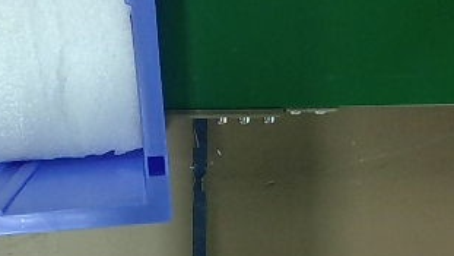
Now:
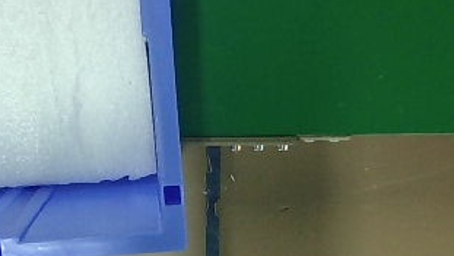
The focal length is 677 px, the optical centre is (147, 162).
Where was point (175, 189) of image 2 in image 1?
[160, 160]
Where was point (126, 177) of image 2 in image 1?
[111, 152]
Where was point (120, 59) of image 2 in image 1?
[105, 31]
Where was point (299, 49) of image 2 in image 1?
[286, 19]
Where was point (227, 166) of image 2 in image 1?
[213, 140]
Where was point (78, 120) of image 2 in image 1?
[62, 94]
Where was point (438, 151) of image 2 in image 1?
[425, 124]
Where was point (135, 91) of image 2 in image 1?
[120, 64]
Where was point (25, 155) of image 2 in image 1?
[9, 130]
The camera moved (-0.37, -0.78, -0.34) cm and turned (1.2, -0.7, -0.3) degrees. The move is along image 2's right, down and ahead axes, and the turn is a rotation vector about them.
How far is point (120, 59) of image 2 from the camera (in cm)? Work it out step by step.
Match in image 1: (105, 31)
Lens distortion: small
Corrected for the turn = (105, 31) rotated by (-1.2, 0.7, 0.3) degrees = (114, 46)
Disparity in y = 46 - 59 = -13 px
Pixels from centre = 46 - 162 = -116 px
Depth = (focal length * move down - pixels from centre * move ahead) / disparity = (677 * (-0.78) - (-116) * (-0.34)) / (-13) = (-528.06 - 39.44) / (-13) = -567.5 / (-13) = 43.7 cm
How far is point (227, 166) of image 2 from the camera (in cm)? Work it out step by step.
Match in image 1: (213, 140)
Lens distortion: small
Corrected for the turn = (213, 140) rotated by (-1.2, 0.7, 0.3) degrees = (221, 155)
Disparity in y = 155 - 166 = -11 px
Pixels from centre = 155 - 162 = -7 px
Depth = (focal length * move down - pixels from centre * move ahead) / disparity = (677 * (-0.78) - (-7) * (-0.34)) / (-11) = (-528.06 - 2.38) / (-11) = -530.44 / (-11) = 48.2 cm
